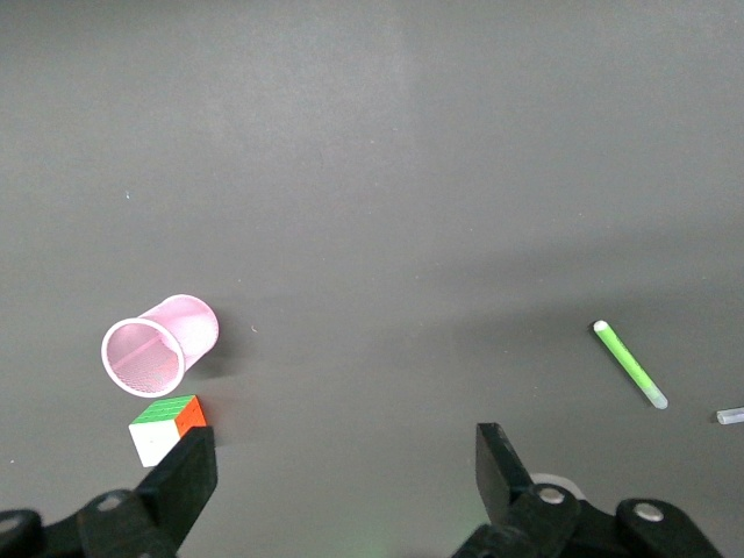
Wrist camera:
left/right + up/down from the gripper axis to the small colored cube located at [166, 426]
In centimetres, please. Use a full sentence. In the end effector's frame, pointing the fingers straight at the small colored cube located at [166, 426] calls for a shift of 23.6 centimetres left and 13.7 centimetres down.
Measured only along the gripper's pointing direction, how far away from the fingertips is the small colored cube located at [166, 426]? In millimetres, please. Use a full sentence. Only counting the approach direction, the small colored cube located at [166, 426] is forward of the fingertip plane by 352 millimetres.
